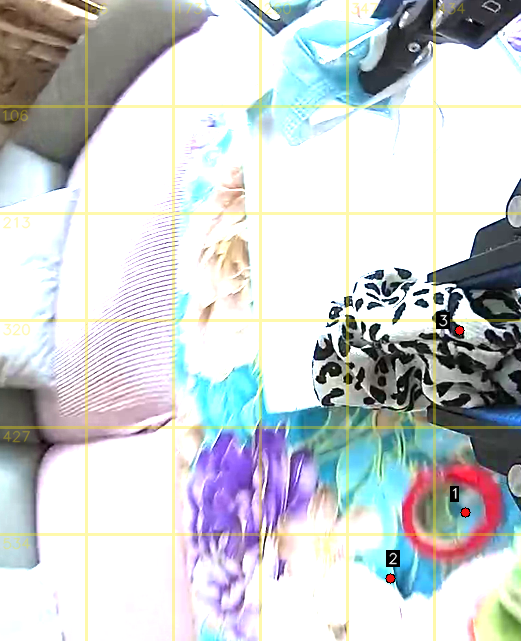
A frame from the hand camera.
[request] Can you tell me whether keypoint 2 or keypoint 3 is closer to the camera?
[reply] Keypoint 3
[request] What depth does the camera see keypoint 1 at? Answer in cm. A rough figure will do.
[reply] 20 cm
